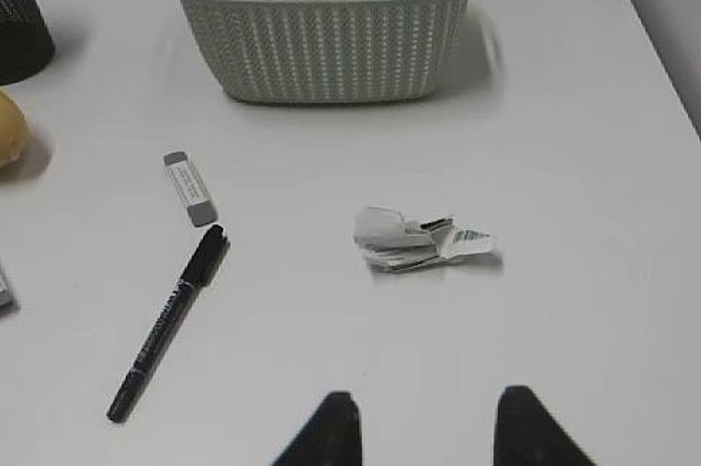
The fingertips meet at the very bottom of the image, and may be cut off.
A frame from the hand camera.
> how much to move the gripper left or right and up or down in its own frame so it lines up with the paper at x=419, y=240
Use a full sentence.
It's 0.1 in to the left and 2.6 in down in the gripper's frame.
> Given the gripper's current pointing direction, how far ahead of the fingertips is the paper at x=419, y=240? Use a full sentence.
Depth-wise, along the approach, the paper at x=419, y=240 lies in front of the fingers by 11.5 in.
